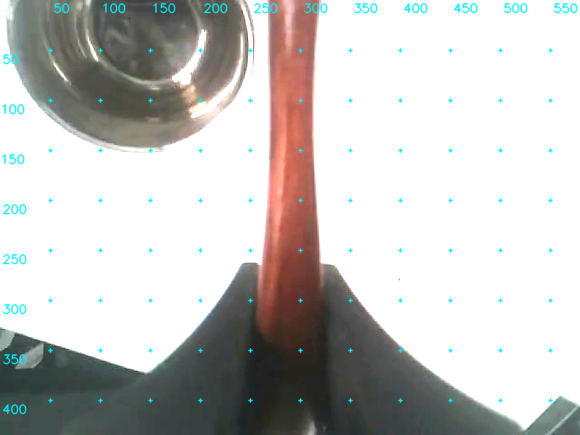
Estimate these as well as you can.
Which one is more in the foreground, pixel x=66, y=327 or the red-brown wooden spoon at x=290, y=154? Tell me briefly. The nearer one is the red-brown wooden spoon at x=290, y=154.
